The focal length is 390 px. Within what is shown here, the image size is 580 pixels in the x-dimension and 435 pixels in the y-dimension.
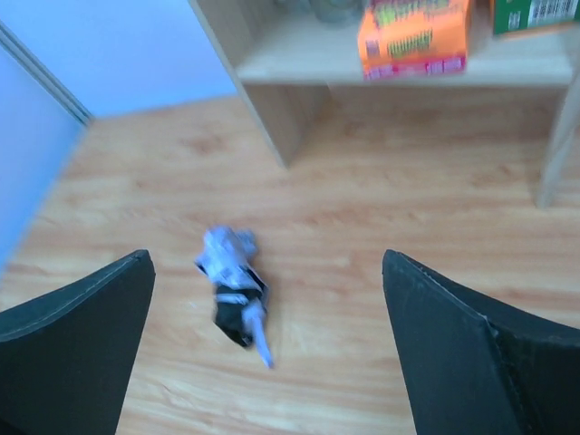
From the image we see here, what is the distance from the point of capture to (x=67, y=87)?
0.994 meters

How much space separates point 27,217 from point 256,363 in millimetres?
751

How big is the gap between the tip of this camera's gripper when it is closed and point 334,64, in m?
0.378

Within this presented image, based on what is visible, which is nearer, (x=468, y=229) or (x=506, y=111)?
(x=468, y=229)

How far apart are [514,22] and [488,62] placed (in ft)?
0.147

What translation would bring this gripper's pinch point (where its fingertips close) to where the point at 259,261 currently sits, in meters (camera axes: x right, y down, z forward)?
(-0.033, 0.051, 0.458)

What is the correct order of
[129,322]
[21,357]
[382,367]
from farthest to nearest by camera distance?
[382,367], [129,322], [21,357]

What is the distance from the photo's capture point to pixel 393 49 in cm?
40.3

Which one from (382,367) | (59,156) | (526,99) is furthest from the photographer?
(59,156)

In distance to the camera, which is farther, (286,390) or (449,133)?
(449,133)

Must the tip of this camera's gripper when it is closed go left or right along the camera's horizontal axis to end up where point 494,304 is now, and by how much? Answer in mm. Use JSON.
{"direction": "right", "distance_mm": 64}

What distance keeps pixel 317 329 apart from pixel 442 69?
0.341 metres

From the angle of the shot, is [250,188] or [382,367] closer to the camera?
[382,367]

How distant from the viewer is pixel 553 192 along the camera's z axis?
0.484 meters

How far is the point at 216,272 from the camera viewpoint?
541mm

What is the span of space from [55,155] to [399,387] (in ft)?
3.247

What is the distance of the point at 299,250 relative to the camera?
59.3 cm

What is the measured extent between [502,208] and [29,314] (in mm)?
561

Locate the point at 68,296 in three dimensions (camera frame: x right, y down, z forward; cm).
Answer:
(-5.6, 2.0, 9.5)

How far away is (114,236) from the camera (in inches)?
29.44

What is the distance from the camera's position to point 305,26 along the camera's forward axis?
1.731 feet

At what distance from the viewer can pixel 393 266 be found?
0.449ft

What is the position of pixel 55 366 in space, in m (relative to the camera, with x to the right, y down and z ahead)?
(-0.050, 0.032, 0.080)

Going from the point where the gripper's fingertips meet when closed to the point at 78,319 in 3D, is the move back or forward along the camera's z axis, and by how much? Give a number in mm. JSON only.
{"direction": "back", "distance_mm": 59}

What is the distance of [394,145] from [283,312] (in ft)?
1.064

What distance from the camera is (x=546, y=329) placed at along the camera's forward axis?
0.255 ft

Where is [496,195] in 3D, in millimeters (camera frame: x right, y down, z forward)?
(279, -30, 542)
